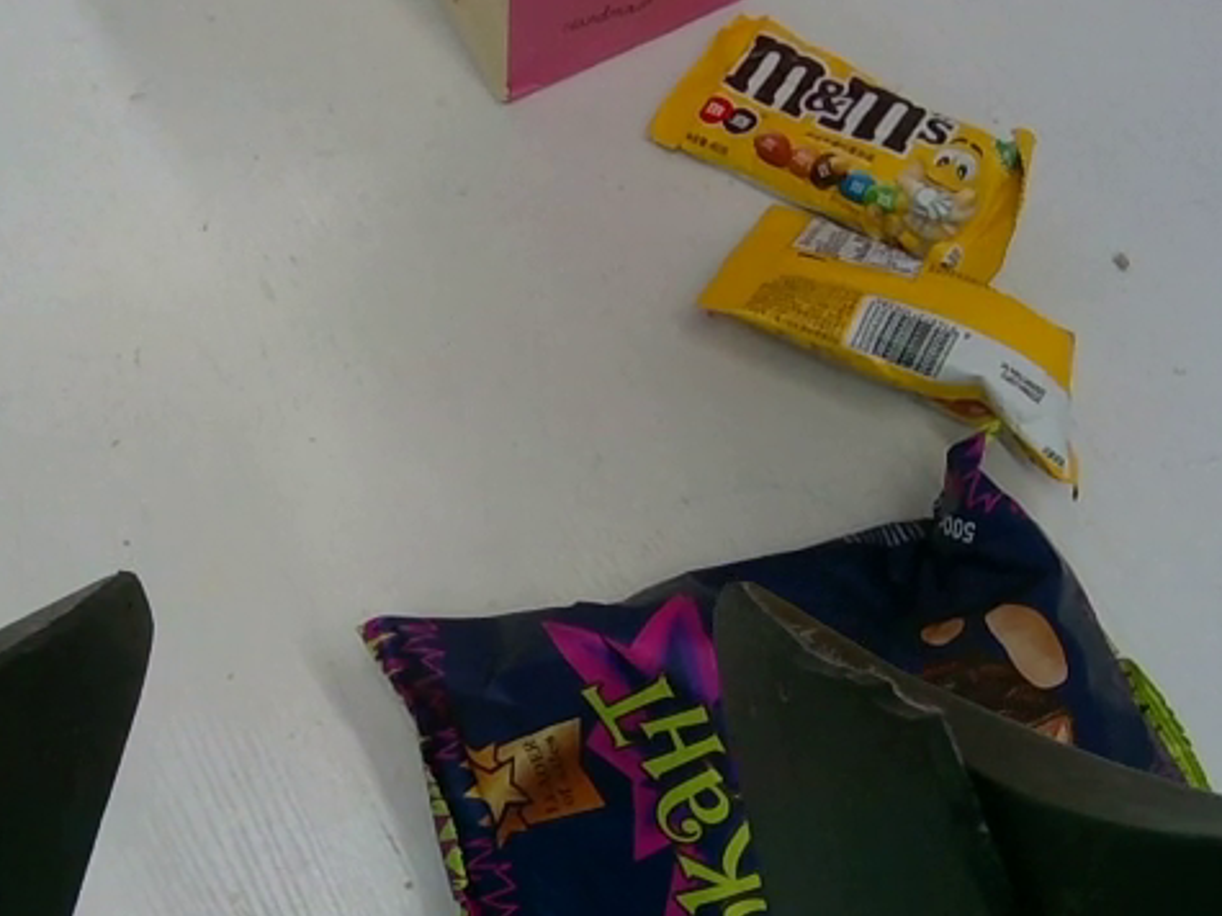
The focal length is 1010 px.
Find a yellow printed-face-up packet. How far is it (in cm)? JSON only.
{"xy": [770, 106], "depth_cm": 36.6}
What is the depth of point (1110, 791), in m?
0.075
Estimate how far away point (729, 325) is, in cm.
36.1
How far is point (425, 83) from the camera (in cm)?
39.4
